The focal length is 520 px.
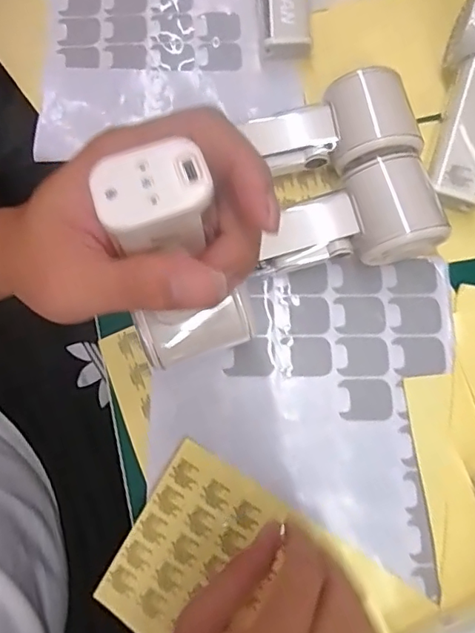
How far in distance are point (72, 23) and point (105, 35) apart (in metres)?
0.029

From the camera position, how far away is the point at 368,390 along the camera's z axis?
1.139ft

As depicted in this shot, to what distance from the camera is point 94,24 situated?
378mm

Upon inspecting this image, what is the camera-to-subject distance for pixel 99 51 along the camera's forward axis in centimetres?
37.8

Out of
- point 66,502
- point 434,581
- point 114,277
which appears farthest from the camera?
point 66,502

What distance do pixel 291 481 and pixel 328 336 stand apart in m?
0.091

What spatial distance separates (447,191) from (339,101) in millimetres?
93

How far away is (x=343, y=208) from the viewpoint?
32.5 centimetres

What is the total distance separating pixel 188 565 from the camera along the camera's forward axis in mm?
333

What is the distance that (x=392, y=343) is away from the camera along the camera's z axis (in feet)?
1.150

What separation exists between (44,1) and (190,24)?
0.390 ft

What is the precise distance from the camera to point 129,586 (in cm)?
33.5

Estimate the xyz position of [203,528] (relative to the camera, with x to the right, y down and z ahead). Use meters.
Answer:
(-0.020, 0.122, 0.336)

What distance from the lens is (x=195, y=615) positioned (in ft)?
0.927

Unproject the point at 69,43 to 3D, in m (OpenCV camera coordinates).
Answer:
(-0.132, -0.212, 0.378)

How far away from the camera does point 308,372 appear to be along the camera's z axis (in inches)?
13.76

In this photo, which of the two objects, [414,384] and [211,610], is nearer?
[211,610]

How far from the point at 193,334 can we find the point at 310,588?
5.17 inches

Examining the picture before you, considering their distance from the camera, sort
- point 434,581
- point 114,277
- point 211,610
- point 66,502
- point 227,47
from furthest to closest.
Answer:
1. point 66,502
2. point 227,47
3. point 434,581
4. point 211,610
5. point 114,277

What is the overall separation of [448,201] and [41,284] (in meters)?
0.279

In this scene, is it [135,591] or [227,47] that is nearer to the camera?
[135,591]

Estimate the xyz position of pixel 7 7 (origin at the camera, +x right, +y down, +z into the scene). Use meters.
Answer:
(-0.188, -0.251, 0.389)
